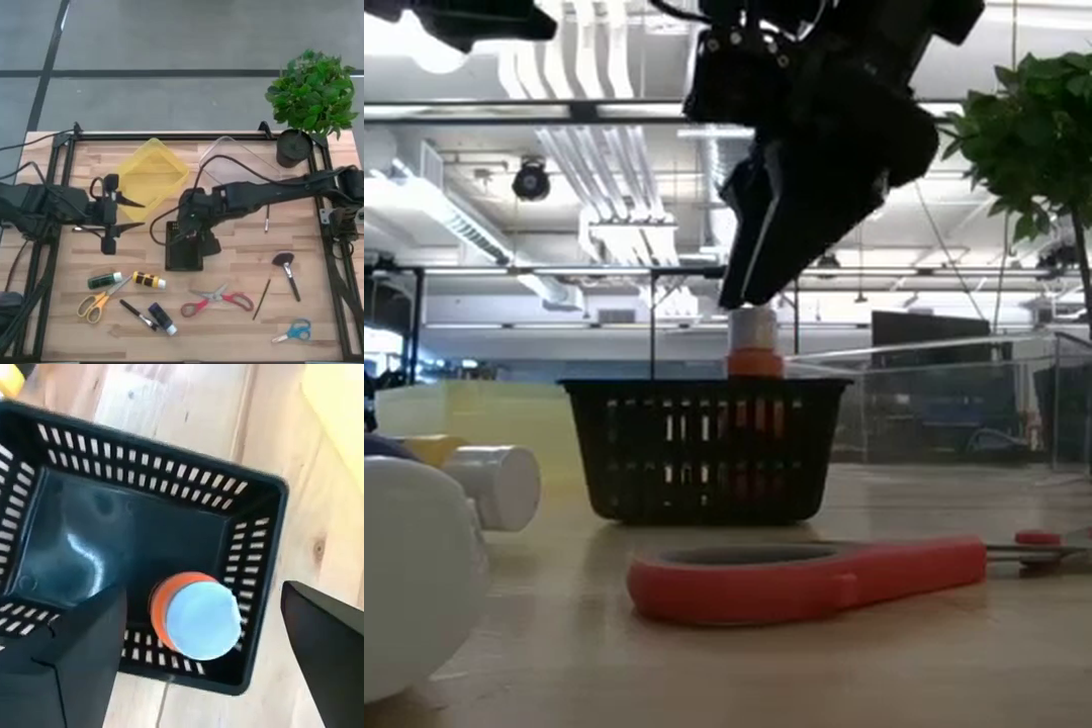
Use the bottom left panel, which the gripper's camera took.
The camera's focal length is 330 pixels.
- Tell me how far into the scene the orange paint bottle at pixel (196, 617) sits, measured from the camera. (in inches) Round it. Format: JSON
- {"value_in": 4}
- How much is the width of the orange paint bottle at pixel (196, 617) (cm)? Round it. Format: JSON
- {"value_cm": 3}
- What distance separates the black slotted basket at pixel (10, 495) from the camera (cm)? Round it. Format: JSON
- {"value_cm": 18}
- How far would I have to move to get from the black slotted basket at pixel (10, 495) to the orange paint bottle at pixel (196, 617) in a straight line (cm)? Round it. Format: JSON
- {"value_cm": 13}
